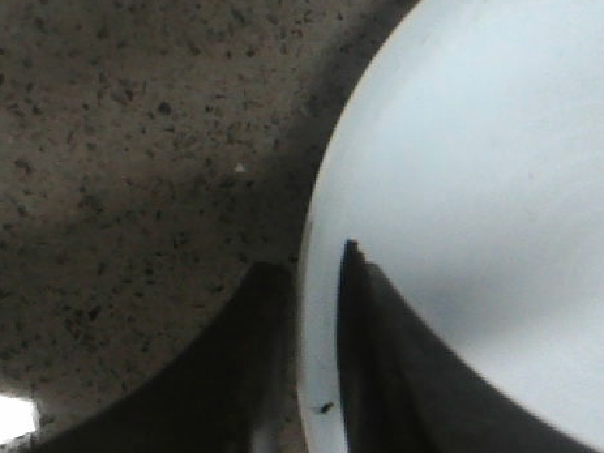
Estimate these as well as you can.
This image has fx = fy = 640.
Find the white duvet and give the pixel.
I don't see any white duvet in this image.

